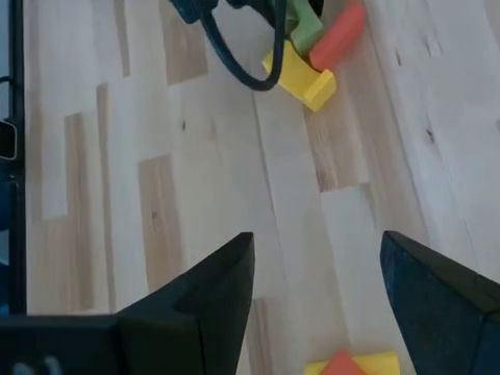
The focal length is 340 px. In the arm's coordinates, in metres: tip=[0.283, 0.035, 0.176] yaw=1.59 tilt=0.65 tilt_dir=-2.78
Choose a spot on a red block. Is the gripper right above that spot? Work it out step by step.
Red block: at (339, 40)
Spot straight below the gripper: (353, 266)
Gap right in the picture ≈ -0.001 m
Gap up in the picture ≈ 0.190 m
Picture right, in the arm's axes = (cos(yaw), sin(yaw)) = (cos(1.59), sin(1.59)) = (-0.019, 1.000)
Picture up, in the arm's axes = (-sin(yaw), cos(yaw)) = (-1.000, -0.019)
Move = gap right × picture right + gap up × picture up = -0.001 × (-0.019, 1.000) + 0.190 × (-1.000, -0.019) = (-0.190, -0.005) m
Goal = tip + move = (0.283, 0.035) + (-0.190, -0.005) = (0.093, 0.030) m
Distance to move = √((-0.190)² + (-0.005)²) = 0.190 m
Lined up (within 0.02 m)? 0.190 ≥ 0.02, so no
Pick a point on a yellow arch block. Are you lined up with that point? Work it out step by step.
Yellow arch block: at (310, 84)
Spot straight below the gripper: (353, 266)
Gap right in the picture ≈ -0.028 m
Gap up in the picture ≈ 0.157 m
Picture right, in the arm's axes = (cos(yaw), sin(yaw)) = (cos(1.59), sin(1.59)) = (-0.019, 1.000)
Picture up, in the arm's axes = (-sin(yaw), cos(yaw)) = (-1.000, -0.019)
Move = gap right × picture right + gap up × picture up = -0.028 × (-0.019, 1.000) + 0.157 × (-1.000, -0.019) = (-0.156, -0.031) m
Goal = tip + move = (0.283, 0.035) + (-0.156, -0.031) = (0.127, 0.004) m
Distance to move = √((-0.156)² + (-0.031)²) = 0.159 m
Lined up (within 0.02 m)? 0.159 ≥ 0.02, so no
